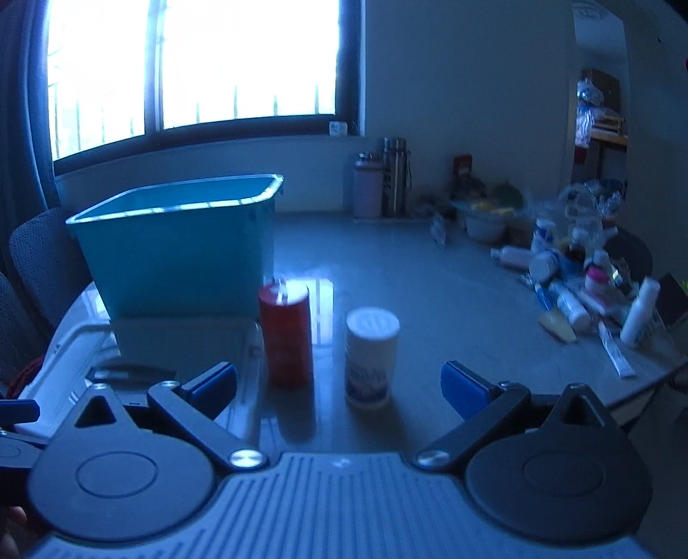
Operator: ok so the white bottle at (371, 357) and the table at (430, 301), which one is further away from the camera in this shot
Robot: The table.
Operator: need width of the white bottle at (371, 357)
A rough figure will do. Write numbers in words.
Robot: Forty-four millimetres.
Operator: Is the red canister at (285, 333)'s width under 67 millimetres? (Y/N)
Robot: Y.
